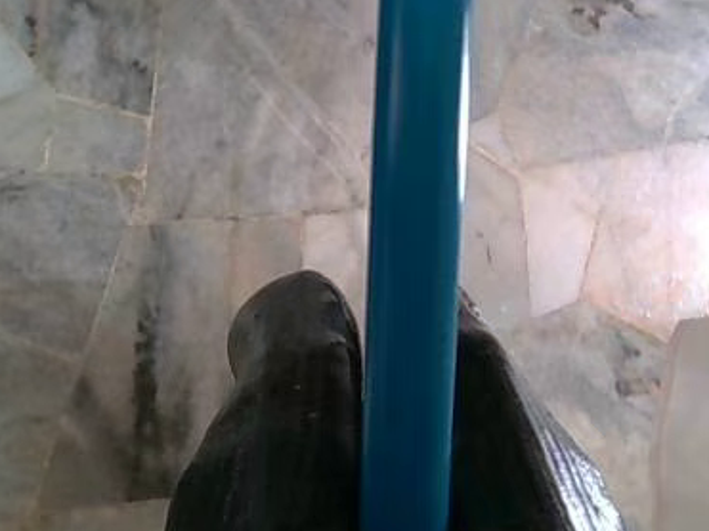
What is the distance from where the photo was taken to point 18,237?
703 millimetres

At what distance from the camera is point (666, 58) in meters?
1.046

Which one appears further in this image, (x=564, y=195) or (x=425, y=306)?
(x=564, y=195)

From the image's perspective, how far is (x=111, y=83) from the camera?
757 mm

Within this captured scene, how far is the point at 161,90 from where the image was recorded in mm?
774

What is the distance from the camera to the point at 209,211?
0.772 meters

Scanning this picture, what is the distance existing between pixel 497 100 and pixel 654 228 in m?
0.266

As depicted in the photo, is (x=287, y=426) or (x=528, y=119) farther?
(x=528, y=119)

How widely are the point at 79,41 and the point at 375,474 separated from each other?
2.552 ft

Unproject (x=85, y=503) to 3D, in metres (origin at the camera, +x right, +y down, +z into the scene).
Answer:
(-0.244, 0.216, 0.693)

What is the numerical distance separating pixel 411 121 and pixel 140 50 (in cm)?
76.9

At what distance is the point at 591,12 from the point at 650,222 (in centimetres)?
28.0

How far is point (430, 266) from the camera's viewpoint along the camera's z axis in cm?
6.1

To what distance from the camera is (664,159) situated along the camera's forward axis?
1018 mm

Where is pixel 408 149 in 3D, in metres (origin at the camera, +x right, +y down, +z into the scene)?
(0.004, -0.009, 0.063)

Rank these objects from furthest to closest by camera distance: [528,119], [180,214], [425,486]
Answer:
[528,119] > [180,214] > [425,486]

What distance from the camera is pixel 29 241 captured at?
70.6 cm

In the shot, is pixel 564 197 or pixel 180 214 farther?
pixel 564 197

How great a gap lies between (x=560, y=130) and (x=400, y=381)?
0.952 metres

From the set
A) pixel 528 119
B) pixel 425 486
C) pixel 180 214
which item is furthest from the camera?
pixel 528 119

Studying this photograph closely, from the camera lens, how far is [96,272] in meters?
0.723

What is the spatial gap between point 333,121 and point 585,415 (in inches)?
17.67

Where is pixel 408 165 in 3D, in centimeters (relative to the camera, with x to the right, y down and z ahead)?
(0.4, -0.8, 6.2)
